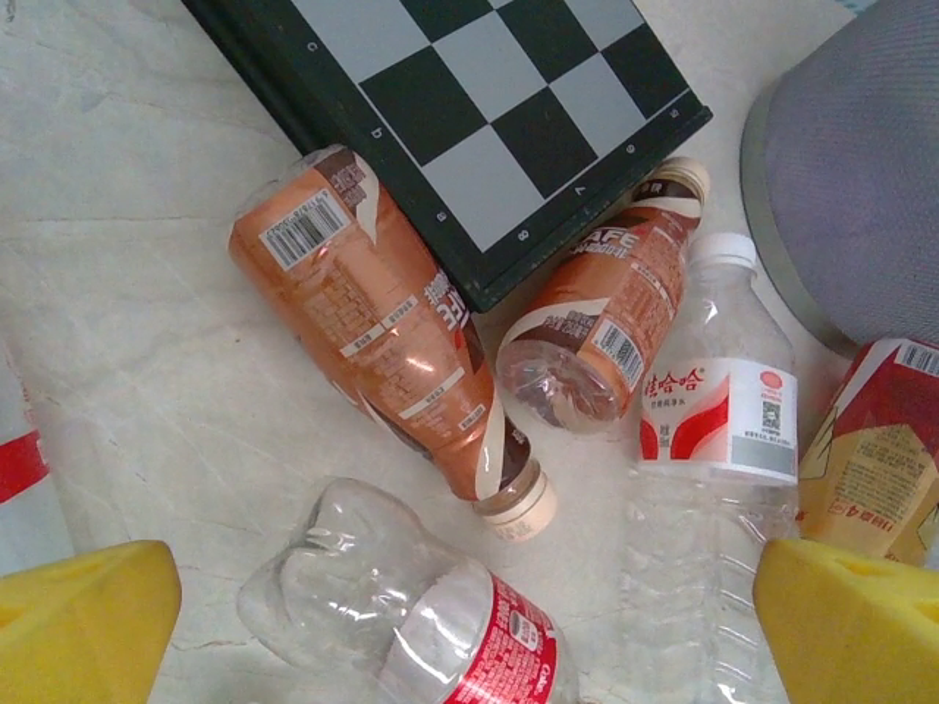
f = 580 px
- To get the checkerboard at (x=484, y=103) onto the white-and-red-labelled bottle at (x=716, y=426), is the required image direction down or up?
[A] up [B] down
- B
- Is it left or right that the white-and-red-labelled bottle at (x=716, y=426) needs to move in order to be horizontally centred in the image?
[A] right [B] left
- B
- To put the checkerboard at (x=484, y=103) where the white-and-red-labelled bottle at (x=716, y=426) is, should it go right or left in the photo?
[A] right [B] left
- A
